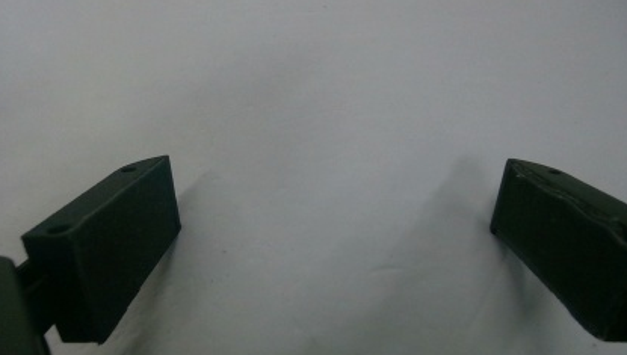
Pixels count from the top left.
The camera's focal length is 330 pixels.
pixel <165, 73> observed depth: 11.9 centimeters
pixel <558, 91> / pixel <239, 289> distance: 13.1 centimeters
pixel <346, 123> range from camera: 11.3 centimeters
